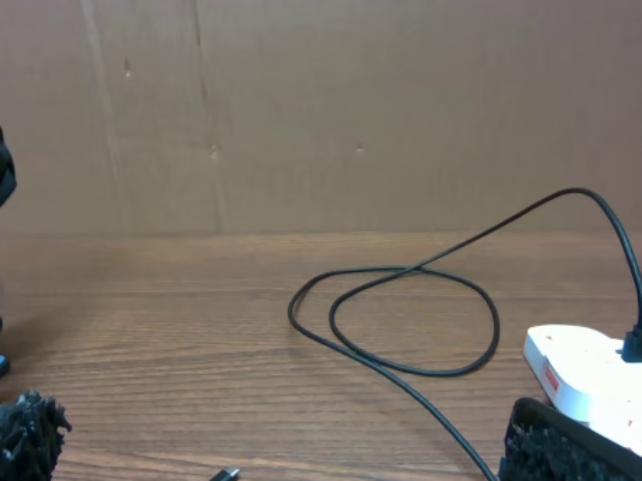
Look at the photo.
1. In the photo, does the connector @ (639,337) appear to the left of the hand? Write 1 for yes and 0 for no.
0
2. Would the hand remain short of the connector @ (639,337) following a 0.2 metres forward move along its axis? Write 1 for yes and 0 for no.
0
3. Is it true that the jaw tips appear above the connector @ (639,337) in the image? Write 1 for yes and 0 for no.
0
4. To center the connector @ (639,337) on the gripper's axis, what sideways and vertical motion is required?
0.214 metres right, 0.091 metres down
